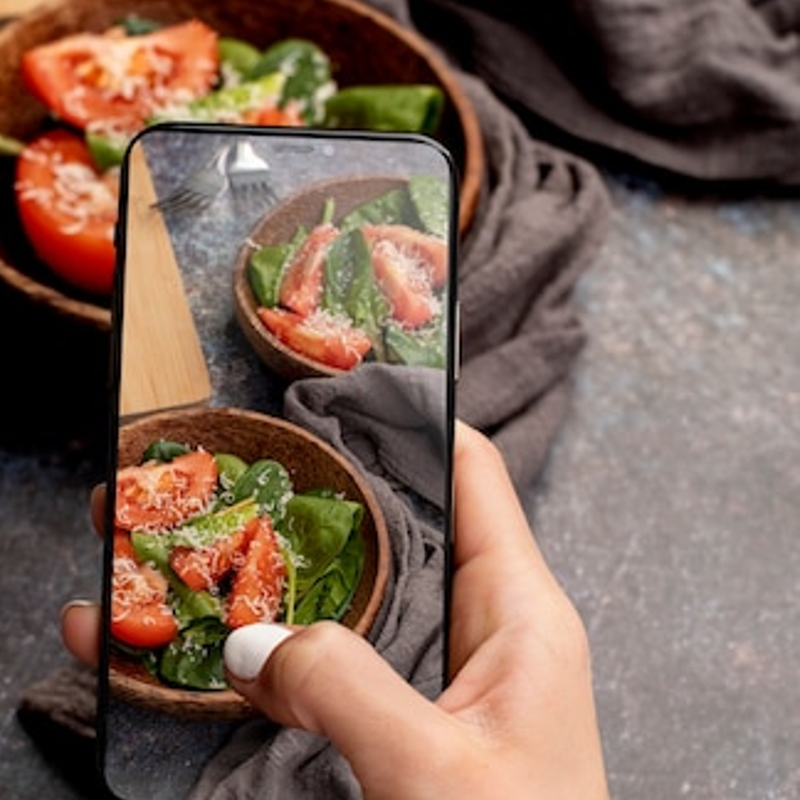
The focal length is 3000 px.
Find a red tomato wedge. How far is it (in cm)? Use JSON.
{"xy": [122, 75], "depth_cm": 91.4}
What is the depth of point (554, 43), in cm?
98.2
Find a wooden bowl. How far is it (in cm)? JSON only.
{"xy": [161, 1], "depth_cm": 95.2}
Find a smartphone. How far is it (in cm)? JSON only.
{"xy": [270, 445], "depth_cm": 75.0}
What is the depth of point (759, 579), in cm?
87.2
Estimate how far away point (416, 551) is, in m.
0.753
